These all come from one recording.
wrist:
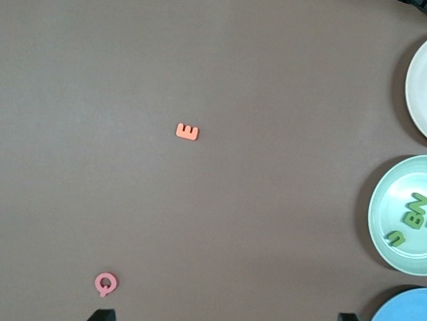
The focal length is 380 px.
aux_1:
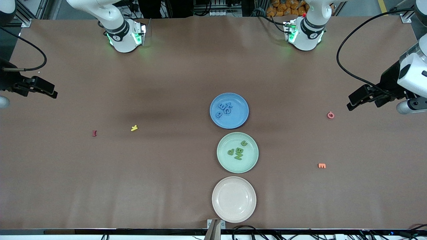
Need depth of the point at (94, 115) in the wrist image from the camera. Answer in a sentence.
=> The depth of the point at (94, 115) in the wrist image is 60.6 centimetres.
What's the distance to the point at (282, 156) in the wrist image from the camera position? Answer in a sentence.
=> The point at (282, 156) in the wrist image sits 60.1 centimetres from the camera.
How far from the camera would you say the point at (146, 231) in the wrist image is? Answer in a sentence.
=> The depth at the point at (146, 231) in the wrist image is 60.1 centimetres.
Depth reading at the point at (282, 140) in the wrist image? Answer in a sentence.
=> The camera is separated from the point at (282, 140) in the wrist image by 60.1 centimetres.
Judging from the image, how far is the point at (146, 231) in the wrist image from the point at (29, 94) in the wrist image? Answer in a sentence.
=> The segment joining the point at (146, 231) in the wrist image and the point at (29, 94) in the wrist image has a length of 27.4 centimetres.
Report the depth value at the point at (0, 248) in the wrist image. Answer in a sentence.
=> The point at (0, 248) in the wrist image sits 60.3 centimetres from the camera.
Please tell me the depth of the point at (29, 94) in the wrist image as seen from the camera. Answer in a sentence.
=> The point at (29, 94) in the wrist image appears at a camera distance of 60.8 centimetres.
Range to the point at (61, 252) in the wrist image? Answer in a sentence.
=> The camera sees the point at (61, 252) in the wrist image at a depth of 60.1 centimetres.
